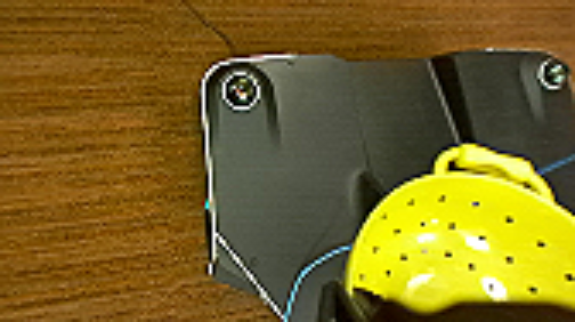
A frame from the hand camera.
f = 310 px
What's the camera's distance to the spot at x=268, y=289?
Approximately 0.402m
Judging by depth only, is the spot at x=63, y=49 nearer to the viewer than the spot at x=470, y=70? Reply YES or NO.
NO
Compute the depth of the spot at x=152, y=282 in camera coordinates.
Approximately 0.661m
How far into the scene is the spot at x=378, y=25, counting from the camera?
Approximately 0.800m
